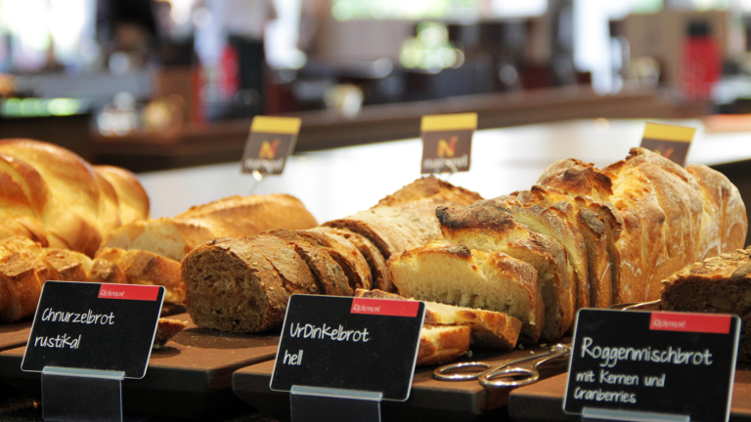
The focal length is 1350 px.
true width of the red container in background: 0.110 metres
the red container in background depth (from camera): 3.876 metres
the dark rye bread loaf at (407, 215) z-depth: 1.120 metres
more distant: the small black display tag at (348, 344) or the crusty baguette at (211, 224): The crusty baguette
